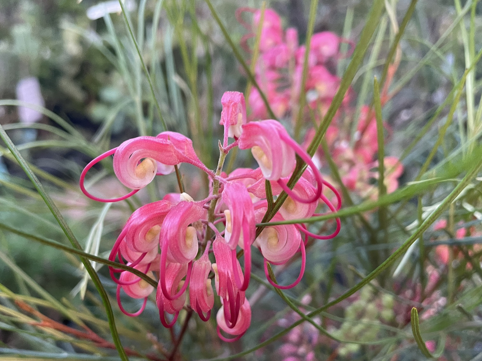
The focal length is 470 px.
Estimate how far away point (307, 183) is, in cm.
9.4
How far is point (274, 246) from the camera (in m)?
0.101
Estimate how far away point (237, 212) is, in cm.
8.7
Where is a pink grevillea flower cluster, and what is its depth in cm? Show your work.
Location: (212, 219)
Endpoints: (119, 304), (296, 143)
Size in the image = √((296 - 119)² + (304 - 143)²) = 239 px
Actual size ≈ 5.1 cm
Depth = focal length × actual size / size in the image = 470 × 5.1 / 239 = 10.0 cm
